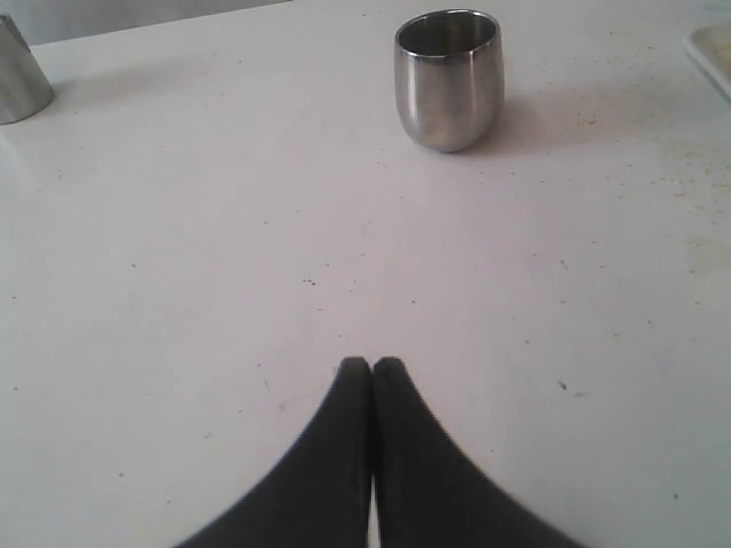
Q1. Find the real distance, not the image one, between point (134, 174) and point (512, 199). In centimeters, please.
A1. 33

Q2. Camera distance of the small steel cup at pixel (449, 78) (centimeters)?
A2. 41

Q3. What depth does the camera see point (287, 525) at (centimeters)?
A3. 6

